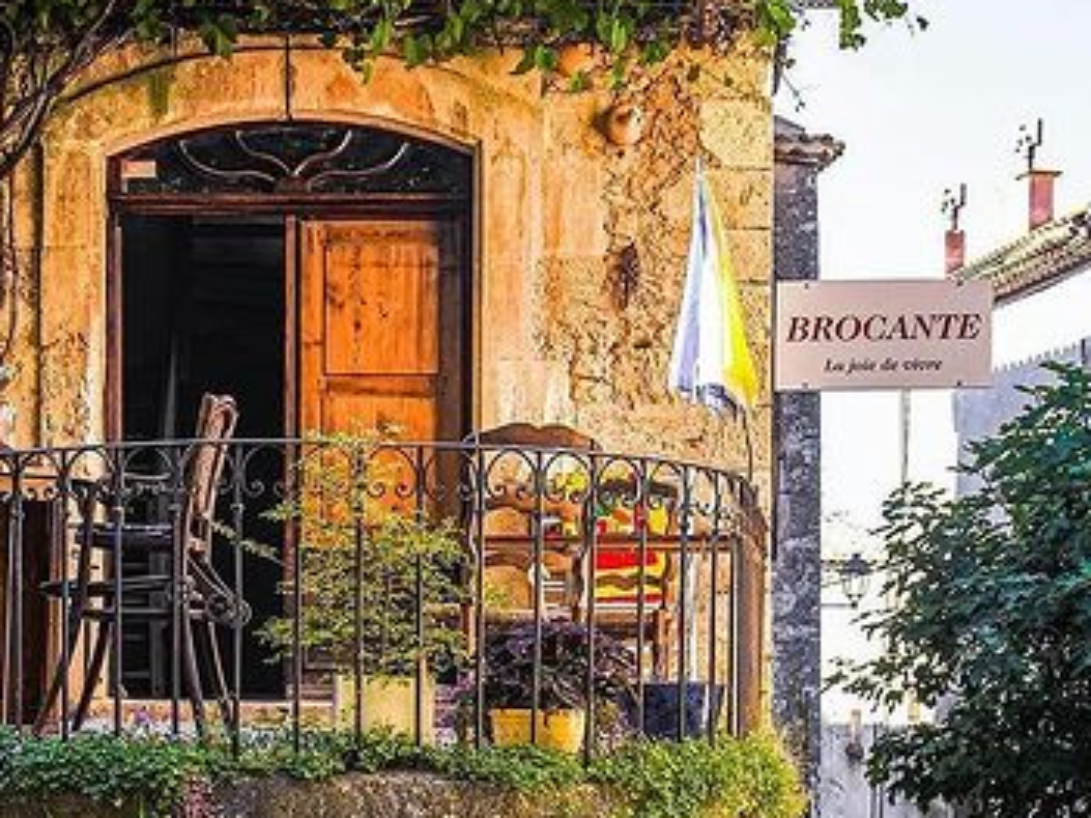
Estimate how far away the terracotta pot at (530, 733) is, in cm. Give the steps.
Edge pixels: (488, 730), (585, 731)
Actual span: about 26.4 cm
Apparent span = sqrt((585 - 488)^2 + (731 - 730)^2) = 97 px
Focal length: about 2470 px
Distance = focal length * actual span / apparent span = 2470 * 26.4 / 97 = 672.2 cm
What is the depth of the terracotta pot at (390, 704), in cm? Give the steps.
Edge pixels: (333, 706), (435, 706)
Actual span: about 27.6 cm
Apparent span = 435 - 333 = 102 px
Distance = focal length * actual span / apparent span = 2470 * 27.6 / 102 = 668.4 cm
